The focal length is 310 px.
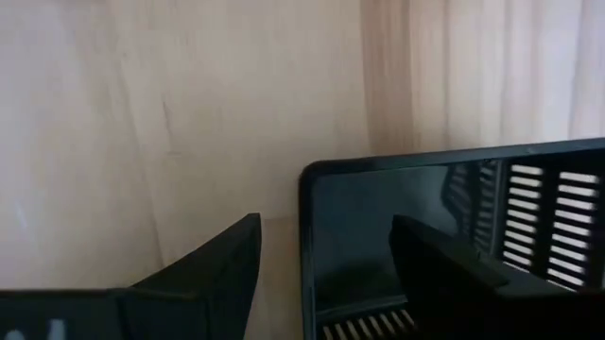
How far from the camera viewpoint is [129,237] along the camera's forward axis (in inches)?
5.53

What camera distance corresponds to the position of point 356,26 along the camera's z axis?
151mm

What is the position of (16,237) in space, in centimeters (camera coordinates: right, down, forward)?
(-12.1, 2.8, 13.1)

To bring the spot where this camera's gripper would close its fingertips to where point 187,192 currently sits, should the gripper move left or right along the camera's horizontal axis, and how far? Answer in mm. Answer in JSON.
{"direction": "left", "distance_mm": 63}

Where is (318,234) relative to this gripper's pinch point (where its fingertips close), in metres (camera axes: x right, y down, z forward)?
(-0.001, 0.016, 0.056)

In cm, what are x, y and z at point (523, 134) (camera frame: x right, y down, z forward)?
(14.1, -2.3, 19.2)

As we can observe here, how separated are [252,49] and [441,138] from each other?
115mm

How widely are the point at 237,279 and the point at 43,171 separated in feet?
0.358

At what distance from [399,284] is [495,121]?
0.376 feet

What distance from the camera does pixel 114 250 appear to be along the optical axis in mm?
140

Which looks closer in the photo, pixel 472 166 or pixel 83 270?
pixel 83 270

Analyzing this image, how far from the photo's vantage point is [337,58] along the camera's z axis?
0.496 feet

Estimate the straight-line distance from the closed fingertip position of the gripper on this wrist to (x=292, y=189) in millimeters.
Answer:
51

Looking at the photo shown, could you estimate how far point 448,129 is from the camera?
0.576 feet

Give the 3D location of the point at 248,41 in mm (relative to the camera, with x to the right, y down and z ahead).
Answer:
(-23, -59, 139)

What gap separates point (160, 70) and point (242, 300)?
0.103 meters

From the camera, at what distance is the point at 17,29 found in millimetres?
117

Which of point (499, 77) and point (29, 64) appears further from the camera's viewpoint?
point (499, 77)

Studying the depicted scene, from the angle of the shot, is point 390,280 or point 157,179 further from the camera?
point 390,280

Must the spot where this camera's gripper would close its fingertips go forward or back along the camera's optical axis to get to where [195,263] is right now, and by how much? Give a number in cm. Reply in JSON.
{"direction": "back", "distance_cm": 4.2}

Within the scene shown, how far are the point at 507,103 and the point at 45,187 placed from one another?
24.5 centimetres

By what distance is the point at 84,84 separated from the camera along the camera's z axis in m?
0.125

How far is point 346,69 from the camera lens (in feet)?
0.503

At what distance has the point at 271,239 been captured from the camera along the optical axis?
0.159 metres

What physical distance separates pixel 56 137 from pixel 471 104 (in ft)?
0.684
